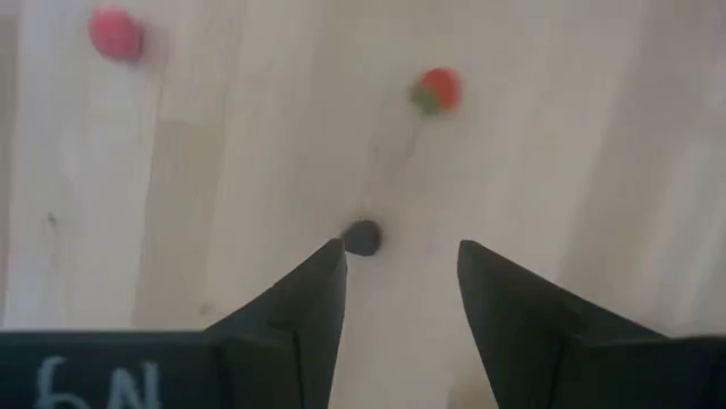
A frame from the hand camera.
| the green cap offset above or below gripper aim (wrist camera) (cm) | up 4.1 |
